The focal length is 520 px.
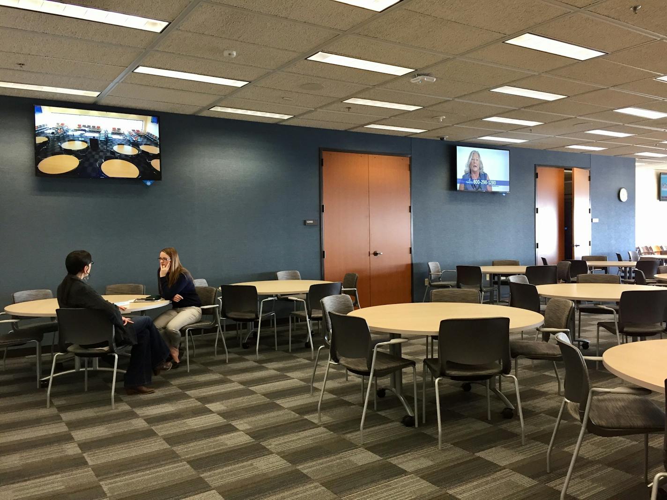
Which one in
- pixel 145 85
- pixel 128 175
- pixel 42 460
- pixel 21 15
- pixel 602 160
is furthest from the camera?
pixel 602 160

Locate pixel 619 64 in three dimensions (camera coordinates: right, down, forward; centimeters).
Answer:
(292, -189, 528)

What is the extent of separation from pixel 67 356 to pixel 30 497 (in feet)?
11.5

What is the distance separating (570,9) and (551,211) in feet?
26.9

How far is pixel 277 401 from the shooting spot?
4.37m

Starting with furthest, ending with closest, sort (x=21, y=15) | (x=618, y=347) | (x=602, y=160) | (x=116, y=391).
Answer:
(x=602, y=160)
(x=116, y=391)
(x=21, y=15)
(x=618, y=347)

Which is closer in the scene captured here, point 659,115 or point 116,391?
point 116,391

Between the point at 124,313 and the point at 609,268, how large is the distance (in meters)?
10.3

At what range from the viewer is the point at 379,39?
14.8 feet

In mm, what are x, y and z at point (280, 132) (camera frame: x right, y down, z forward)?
(-823, -1833, 8086)

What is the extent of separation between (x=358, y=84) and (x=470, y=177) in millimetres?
4688

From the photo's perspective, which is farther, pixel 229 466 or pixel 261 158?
pixel 261 158

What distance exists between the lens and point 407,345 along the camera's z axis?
6.56 m

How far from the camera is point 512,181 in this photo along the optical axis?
1073 cm

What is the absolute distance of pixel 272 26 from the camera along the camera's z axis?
13.8ft

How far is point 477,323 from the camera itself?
320 centimetres

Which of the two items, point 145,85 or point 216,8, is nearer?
point 216,8

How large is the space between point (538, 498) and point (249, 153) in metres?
6.28

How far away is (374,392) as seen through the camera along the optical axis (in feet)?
14.2

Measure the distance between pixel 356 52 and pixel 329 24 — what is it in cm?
72

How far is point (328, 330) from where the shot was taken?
4062 mm

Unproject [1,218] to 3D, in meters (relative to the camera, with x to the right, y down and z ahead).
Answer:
(-3.98, -0.37, 6.21)

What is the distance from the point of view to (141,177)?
691 centimetres
